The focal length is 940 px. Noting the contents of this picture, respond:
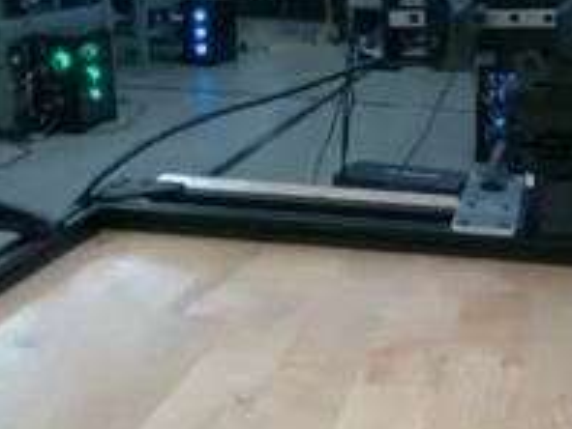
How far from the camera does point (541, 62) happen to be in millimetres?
574

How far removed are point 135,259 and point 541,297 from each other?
30.0 cm

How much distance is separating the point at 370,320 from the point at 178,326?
0.12 meters

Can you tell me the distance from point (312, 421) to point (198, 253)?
0.28 m

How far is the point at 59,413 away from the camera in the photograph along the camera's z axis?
0.51 m

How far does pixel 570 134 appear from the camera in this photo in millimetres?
690

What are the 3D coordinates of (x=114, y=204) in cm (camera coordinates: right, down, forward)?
(-13.1, -0.6, 81.7)

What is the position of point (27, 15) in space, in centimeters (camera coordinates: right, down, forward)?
(-118.1, -93.1, 504.5)

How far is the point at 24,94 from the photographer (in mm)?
5029

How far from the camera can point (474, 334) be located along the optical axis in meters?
0.59

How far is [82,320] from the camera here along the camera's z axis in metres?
0.63

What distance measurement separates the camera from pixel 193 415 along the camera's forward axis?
0.50m

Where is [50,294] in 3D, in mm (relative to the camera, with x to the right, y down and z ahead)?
(-150, 55, 674)

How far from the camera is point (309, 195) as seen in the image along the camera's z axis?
2.724 feet

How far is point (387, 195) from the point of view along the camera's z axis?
83.8 centimetres

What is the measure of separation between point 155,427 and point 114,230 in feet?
1.10
